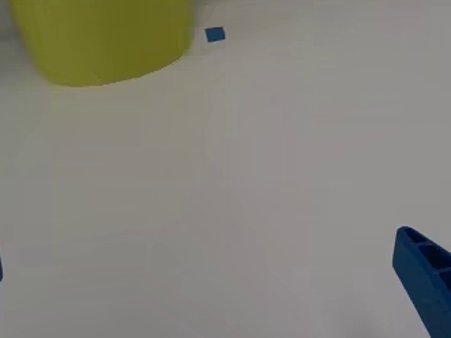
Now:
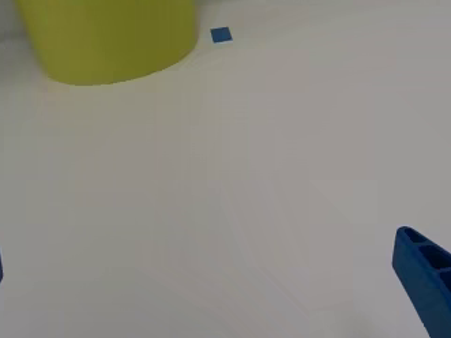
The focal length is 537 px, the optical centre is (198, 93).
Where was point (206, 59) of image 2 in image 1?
[202, 59]
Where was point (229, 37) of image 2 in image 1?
[224, 36]
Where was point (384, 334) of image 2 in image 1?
[383, 334]
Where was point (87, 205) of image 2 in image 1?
[83, 207]
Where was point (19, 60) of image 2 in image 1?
[14, 62]
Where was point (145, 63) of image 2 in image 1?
[140, 63]
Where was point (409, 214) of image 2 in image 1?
[407, 213]
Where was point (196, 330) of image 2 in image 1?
[194, 332]
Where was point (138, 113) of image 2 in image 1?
[133, 114]
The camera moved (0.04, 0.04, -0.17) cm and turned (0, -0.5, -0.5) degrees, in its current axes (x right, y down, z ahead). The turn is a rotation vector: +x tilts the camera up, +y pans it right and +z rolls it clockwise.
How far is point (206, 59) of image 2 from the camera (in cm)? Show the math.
Match in image 1: (202, 59)
Lens distortion: small
Without the rotation = (202, 59) rotated by (0, 0.5, 0.5) degrees = (207, 59)
Disparity in x = 207 − 206 = 1 px, too small to triangulate
Estimated depth ≈ 48.8 cm
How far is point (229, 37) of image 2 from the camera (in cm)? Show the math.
Match in image 1: (224, 36)
Lens distortion: small
Without the rotation = (224, 36) rotated by (0, 0.5, 0.5) degrees = (229, 36)
Disparity in y = 36 − 37 = -1 px, too small to triangulate
Estimated depth ≈ 52.8 cm
